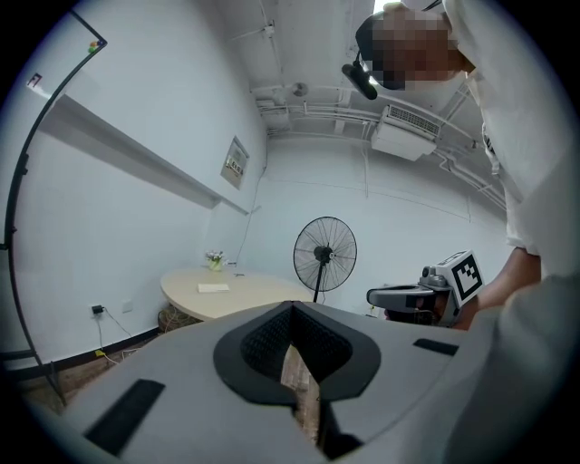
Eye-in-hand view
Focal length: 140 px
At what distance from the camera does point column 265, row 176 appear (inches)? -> 87.5in
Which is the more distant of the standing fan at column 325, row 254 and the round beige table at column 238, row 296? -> the standing fan
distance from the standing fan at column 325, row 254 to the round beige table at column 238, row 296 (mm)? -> 996mm
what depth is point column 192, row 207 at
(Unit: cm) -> 120.5cm
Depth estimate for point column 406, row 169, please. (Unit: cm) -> 194.6cm
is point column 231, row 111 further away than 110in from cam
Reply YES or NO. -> NO
